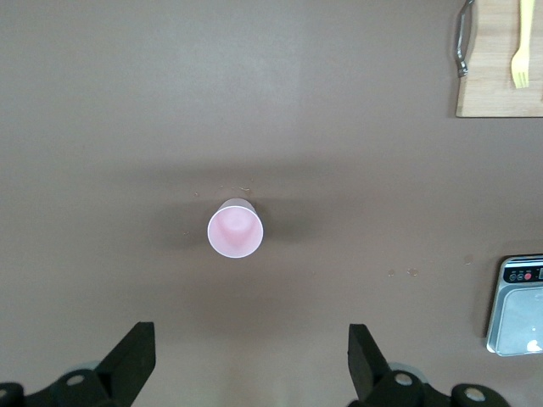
Q: In three-dimensional space, how far apart are the point at (423, 193) and the fork at pixel (522, 51)? (Unit: inches) Just the number.
A: 9.7
Q: Tell me the depth offset from the pink cup at pixel (235, 230) to the scale at pixel (517, 309). (Unit: inches) Just the number.
A: 4.2
Q: depth from camera for the point at (340, 164)
(Unit: inches) Just the number.
A: 20.6
Q: Estimate the distance between the camera and the cutting board at pixel (492, 85). (Unit: inches) Just the number.
A: 19.6
Q: I need to know if the fork at pixel (522, 51) is closer than 14 in to the camera.
A: No.
Q: Tell me the distance from the viewpoint to the point at (101, 16). (Unit: inches) Just the number.
A: 17.1
